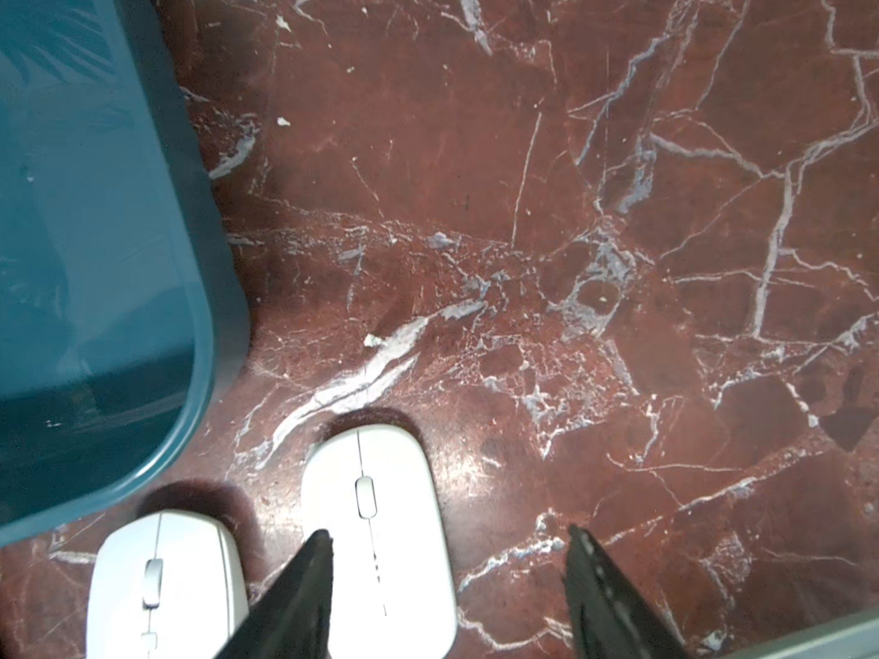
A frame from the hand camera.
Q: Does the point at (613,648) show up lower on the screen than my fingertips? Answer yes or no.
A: Yes
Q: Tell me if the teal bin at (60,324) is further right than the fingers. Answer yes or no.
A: No
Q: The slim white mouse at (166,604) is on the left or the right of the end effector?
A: left
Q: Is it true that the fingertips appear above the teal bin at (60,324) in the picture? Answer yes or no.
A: No
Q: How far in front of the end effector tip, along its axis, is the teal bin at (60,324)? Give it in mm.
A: 95
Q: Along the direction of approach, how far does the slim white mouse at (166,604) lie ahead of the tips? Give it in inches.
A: 1.5
